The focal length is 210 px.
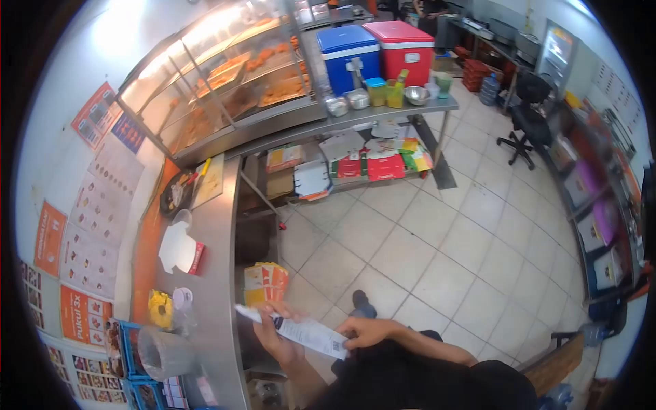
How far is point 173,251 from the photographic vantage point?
0.818 m

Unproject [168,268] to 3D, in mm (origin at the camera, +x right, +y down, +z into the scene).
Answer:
(-886, 285, 797)

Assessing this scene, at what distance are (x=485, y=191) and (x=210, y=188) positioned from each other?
7.369 ft

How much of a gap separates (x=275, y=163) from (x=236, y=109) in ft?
2.729

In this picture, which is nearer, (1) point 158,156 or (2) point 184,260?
(2) point 184,260

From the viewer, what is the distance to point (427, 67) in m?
1.006

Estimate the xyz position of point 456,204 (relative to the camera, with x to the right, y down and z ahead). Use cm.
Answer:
(102.0, -7.5, 161.9)

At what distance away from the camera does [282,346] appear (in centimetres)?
27.1

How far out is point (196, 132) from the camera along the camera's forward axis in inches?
45.56

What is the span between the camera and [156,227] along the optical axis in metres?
0.988

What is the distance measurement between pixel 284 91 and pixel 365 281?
1.402 meters

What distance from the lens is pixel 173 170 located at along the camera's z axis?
1.125 meters

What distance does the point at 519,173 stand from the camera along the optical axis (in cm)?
165.3

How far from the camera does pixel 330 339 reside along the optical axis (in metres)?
0.361

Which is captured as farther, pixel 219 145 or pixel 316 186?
pixel 316 186

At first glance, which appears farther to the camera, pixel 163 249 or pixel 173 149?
pixel 173 149

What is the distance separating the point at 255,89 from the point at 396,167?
4.115 ft

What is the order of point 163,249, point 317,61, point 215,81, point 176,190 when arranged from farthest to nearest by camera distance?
point 317,61, point 176,190, point 215,81, point 163,249

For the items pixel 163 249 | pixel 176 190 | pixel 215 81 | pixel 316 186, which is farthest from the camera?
pixel 316 186

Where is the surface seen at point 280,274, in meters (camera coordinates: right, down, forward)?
(-0.438, 0.460, 1.505)

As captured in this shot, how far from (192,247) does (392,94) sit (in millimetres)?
1343

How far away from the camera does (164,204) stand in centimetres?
105.6

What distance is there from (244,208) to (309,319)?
1.192 meters
